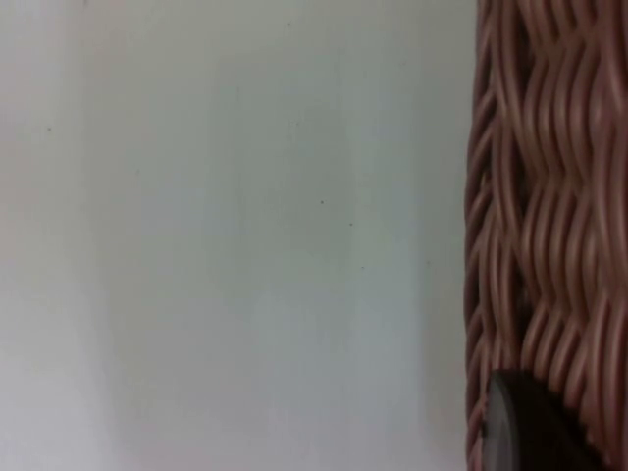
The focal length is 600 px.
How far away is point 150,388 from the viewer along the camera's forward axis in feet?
0.691

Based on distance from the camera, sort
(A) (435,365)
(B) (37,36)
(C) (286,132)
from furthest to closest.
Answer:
(A) (435,365), (C) (286,132), (B) (37,36)

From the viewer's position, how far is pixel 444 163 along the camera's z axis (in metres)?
0.250

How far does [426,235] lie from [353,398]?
0.074 m

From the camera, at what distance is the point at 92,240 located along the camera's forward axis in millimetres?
197

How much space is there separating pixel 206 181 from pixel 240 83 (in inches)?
1.43

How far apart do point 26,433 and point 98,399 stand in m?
0.023

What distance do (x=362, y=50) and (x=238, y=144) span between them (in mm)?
60

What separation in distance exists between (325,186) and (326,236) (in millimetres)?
19

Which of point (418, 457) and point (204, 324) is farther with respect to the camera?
point (418, 457)

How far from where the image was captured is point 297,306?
0.758ft

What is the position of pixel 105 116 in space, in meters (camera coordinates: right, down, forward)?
(-0.068, -0.042, 0.195)

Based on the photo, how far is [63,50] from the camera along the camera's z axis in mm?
188

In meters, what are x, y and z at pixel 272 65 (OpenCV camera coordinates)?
(-0.016, -0.065, 0.217)

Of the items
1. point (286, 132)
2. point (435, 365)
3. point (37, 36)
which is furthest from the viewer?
point (435, 365)

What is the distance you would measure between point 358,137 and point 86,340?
122 mm

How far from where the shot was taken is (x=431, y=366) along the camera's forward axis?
26.3cm

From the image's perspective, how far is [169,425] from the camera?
215 mm

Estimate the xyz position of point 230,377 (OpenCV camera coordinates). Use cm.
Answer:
(-3.2, 4.8, 22.3)

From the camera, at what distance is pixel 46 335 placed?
0.194m

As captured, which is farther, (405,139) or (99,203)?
(405,139)

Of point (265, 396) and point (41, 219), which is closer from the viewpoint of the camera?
point (41, 219)

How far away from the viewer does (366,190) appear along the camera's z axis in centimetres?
23.9
